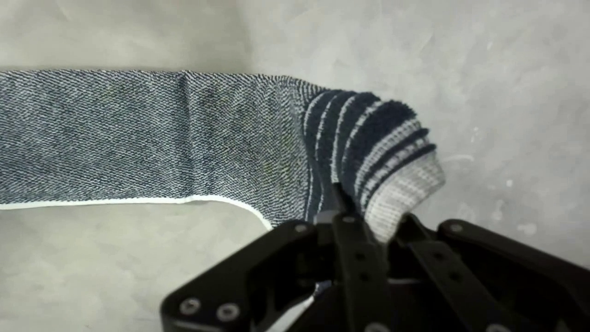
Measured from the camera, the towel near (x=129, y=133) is 14.7in away.
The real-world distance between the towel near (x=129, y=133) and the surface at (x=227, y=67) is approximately 5.2in.
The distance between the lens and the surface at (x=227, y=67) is 15.0in.
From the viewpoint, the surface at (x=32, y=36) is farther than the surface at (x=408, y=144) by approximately 8.4in.
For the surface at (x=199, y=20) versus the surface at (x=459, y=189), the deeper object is the surface at (x=459, y=189).
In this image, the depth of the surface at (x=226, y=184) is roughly 15.9in.
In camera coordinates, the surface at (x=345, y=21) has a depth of 15.1in.
